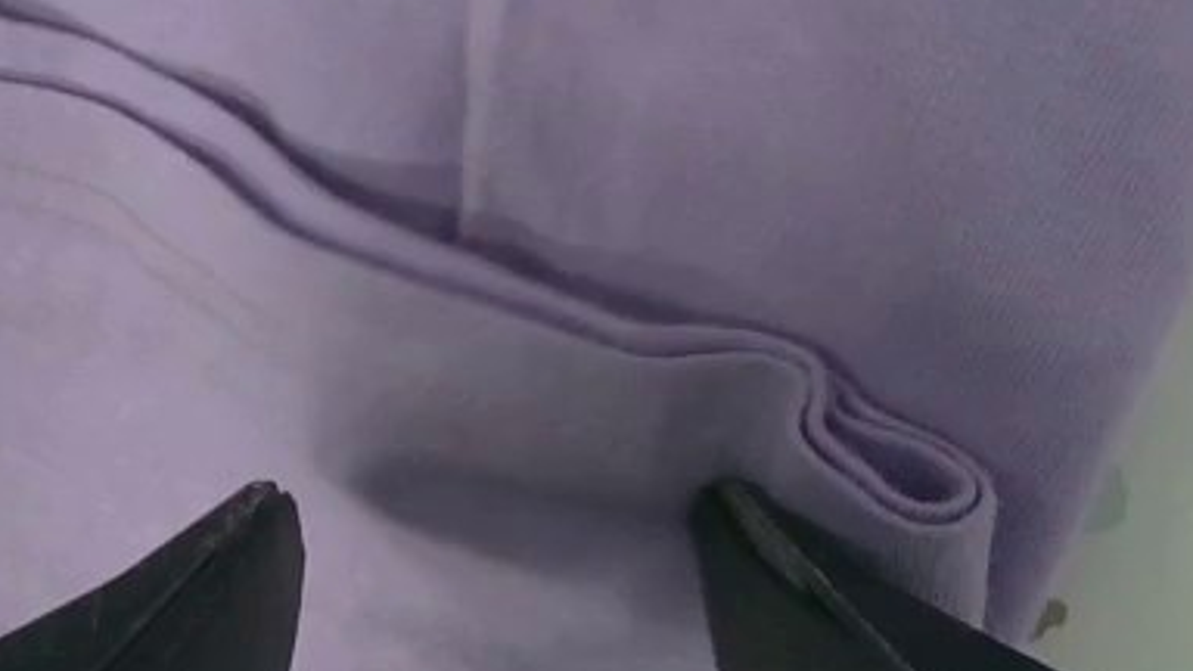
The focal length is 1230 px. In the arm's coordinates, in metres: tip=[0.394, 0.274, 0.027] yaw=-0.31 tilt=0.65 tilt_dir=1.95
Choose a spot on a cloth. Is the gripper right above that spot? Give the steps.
Cloth: at (511, 73)
Spot straight below the gripper: (520, 492)
Offset right in the picture ≈ -0.001 m
Offset up in the picture ≈ 0.052 m
Picture right, in the arm's axes = (cos(yaw), sin(yaw)) = (cos(-0.31), sin(-0.31)) = (0.952, -0.305)
Picture up, in the arm's axes = (-sin(yaw), cos(yaw)) = (0.305, 0.952)
Move = offset right × picture right + offset up × picture up = -0.001 × (0.952, -0.305) + 0.052 × (0.305, 0.952) = (0.015, 0.050) m
Goal = tip + move = (0.394, 0.274) + (0.015, 0.050) = (0.409, 0.324) m
Length of the move = √(0.015² + 0.050²) = 0.052 m
Lined up (within 0.02 m)? 0.052 ≥ 0.02, so no
